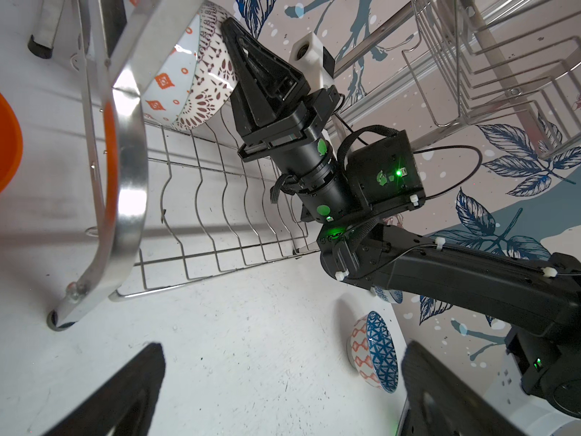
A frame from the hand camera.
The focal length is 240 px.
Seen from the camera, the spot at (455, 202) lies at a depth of 68 centimetres.
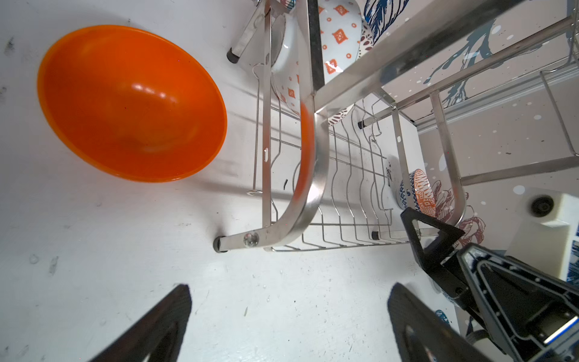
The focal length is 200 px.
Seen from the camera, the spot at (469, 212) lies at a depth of 65 centimetres.
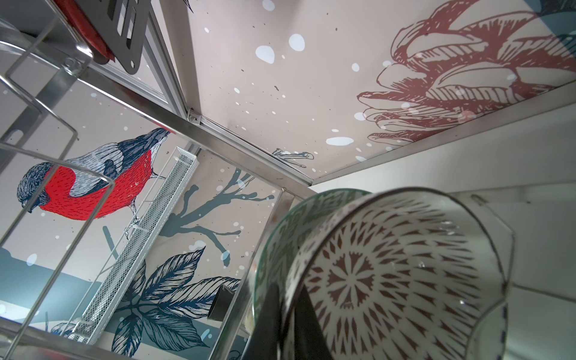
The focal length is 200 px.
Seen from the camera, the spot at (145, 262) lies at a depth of 53 centimetres.
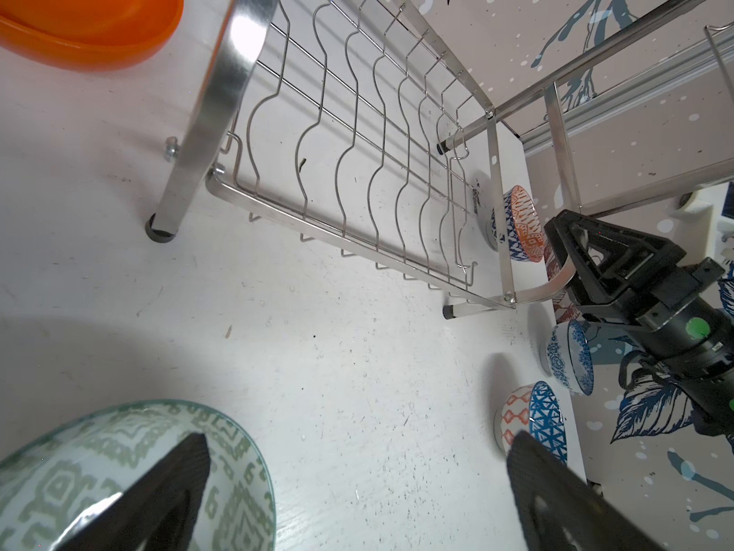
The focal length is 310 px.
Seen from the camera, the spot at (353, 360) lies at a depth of 27 centimetres.
